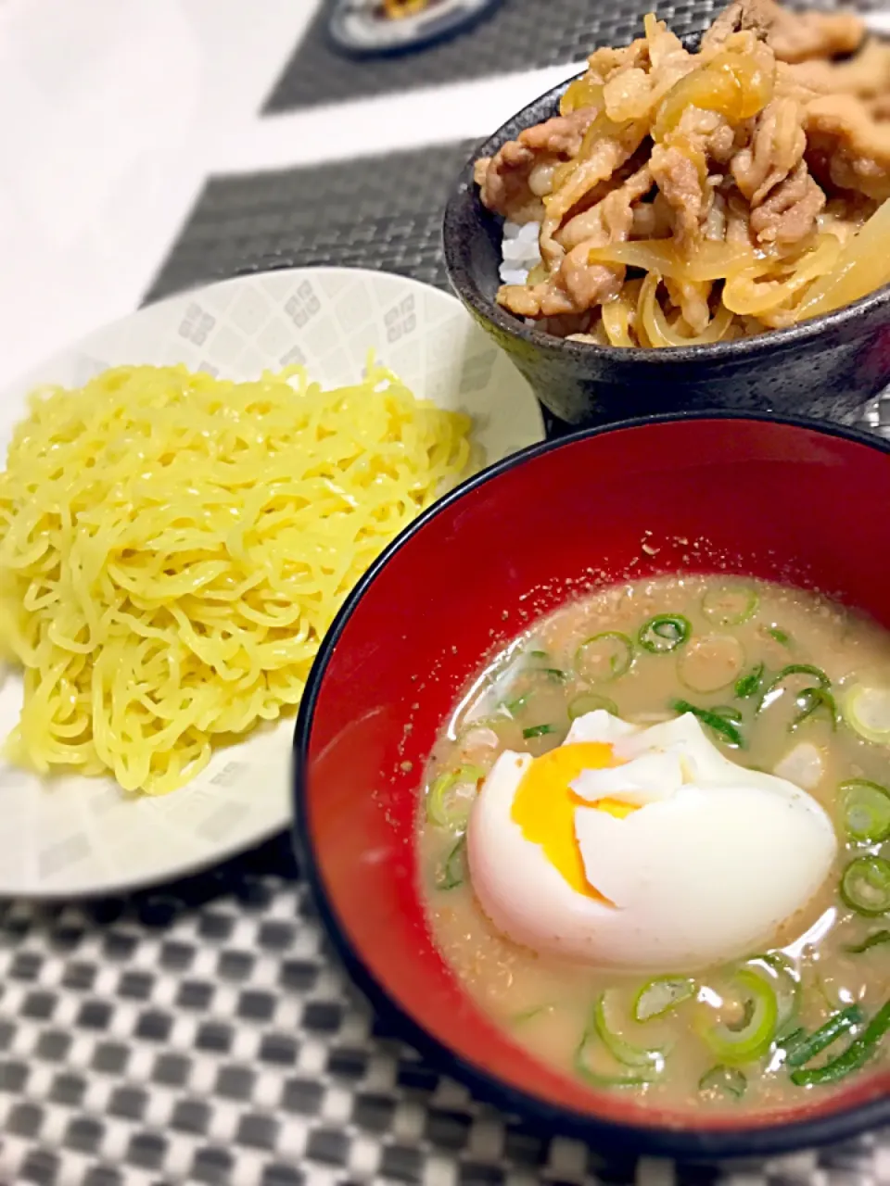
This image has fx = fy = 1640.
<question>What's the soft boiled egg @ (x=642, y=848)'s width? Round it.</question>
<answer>4 centimetres</answer>
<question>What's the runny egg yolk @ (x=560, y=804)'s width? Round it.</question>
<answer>2 centimetres</answer>
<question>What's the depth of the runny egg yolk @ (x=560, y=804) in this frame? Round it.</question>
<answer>25 centimetres</answer>
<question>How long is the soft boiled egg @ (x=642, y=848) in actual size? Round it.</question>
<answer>5 centimetres</answer>
